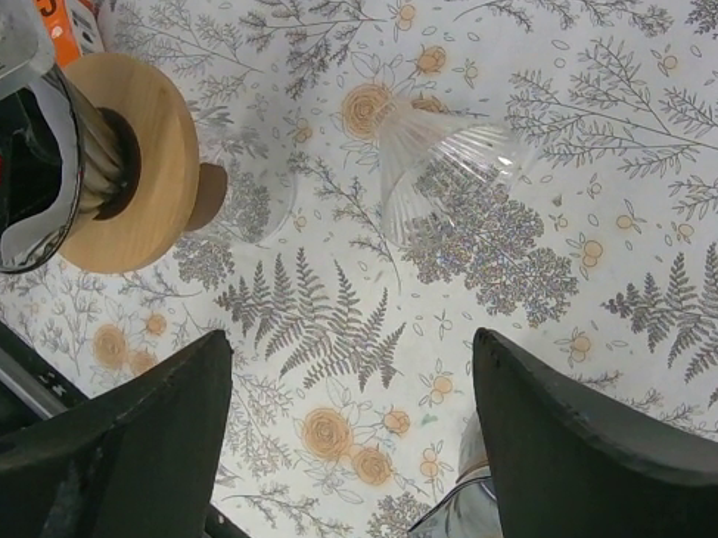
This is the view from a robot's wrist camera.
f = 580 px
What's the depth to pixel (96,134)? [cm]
27.7cm
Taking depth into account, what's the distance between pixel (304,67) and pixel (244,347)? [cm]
21.9cm
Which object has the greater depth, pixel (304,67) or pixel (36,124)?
pixel (304,67)
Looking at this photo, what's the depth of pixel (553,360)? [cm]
37.0cm
